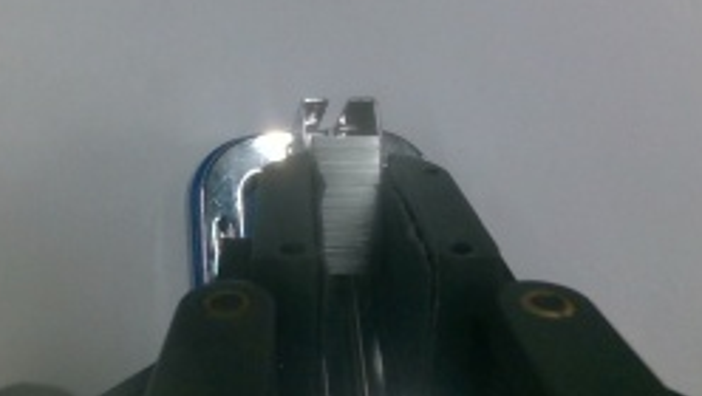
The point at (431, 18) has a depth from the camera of 0.17 metres.
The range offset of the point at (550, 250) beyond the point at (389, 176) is 0.06 metres.
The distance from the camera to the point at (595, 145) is 0.17 metres.
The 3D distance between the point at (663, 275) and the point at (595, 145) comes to 0.04 metres.
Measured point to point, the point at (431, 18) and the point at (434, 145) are 0.04 metres apart.
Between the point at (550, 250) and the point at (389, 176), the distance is 0.08 metres.
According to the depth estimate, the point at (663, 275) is 0.16 metres from the camera.
